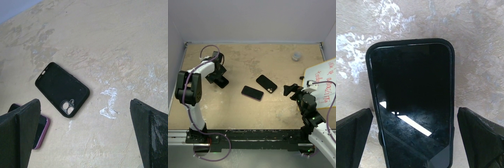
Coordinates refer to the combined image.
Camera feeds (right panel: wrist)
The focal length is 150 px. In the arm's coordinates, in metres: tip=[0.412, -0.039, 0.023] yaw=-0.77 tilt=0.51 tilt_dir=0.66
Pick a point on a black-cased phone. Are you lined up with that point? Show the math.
Black-cased phone: at (412, 87)
Where the gripper would land: (415, 111)
Offset right in the image ~ -0.002 m
Offset up in the image ~ 0.025 m
Image right, in the arm's axes = (cos(yaw), sin(yaw)) = (cos(-0.77), sin(-0.77)) = (0.718, -0.696)
Image up, in the arm's axes = (-sin(yaw), cos(yaw)) = (0.696, 0.718)
Move = offset right * image right + offset up * image up = -0.002 * (0.718, -0.696) + 0.025 * (0.696, 0.718) = (0.016, 0.019) m
New position = tip + move = (0.412, -0.039) + (0.016, 0.019) = (0.428, -0.020) m
Distance to move = sqrt(0.016**2 + 0.019**2) = 0.025 m
Lined up (within 0.02 m)? 0.025 >= 0.02, so no
